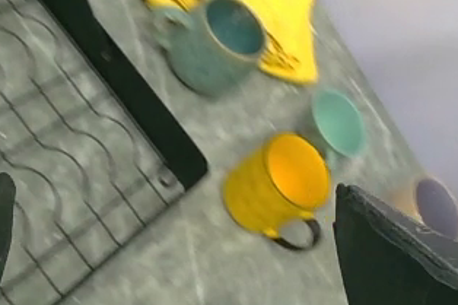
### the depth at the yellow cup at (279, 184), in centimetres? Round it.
It's 56 centimetres away.

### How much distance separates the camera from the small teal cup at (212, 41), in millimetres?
Somewhere near 615 millimetres.

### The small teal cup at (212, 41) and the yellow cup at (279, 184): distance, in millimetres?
~169 millimetres

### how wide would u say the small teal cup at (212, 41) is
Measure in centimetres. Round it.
Maybe 12 centimetres.

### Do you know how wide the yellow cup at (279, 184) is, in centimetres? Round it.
Around 9 centimetres, I'd say.

